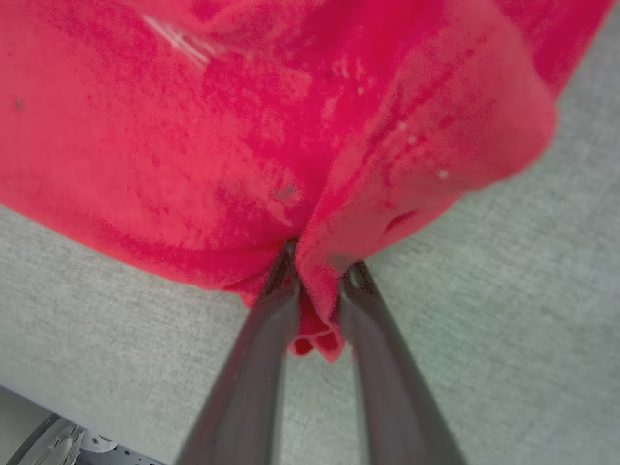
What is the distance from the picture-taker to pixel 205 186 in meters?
0.09

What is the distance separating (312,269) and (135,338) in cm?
7.8

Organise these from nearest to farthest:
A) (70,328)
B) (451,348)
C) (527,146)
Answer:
(527,146) → (451,348) → (70,328)

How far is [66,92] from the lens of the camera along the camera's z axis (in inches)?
3.40

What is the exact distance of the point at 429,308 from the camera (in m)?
0.10

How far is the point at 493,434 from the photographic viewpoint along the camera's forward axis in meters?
0.11

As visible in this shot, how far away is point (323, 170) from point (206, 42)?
1.68 inches

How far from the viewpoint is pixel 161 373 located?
0.12 metres

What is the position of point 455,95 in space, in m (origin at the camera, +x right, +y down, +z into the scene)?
(0.032, -0.031, 0.069)

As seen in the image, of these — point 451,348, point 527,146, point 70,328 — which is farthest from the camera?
point 70,328

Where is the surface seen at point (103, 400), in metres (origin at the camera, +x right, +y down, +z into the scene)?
(-0.090, 0.073, 0.135)

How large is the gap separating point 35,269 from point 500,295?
158 mm

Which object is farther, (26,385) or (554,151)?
(26,385)

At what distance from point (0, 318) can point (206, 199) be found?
115 mm

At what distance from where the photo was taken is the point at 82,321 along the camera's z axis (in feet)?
0.39

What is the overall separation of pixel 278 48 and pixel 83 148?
0.06 metres

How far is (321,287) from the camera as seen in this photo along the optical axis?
0.278ft

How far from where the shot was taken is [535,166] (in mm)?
79

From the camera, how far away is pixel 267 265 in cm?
9.6

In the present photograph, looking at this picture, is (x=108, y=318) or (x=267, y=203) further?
(x=108, y=318)

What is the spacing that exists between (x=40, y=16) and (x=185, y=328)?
10.0 centimetres

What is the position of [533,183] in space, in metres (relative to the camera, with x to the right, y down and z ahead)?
(0.058, -0.013, 0.080)

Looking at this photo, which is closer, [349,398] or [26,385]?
[349,398]
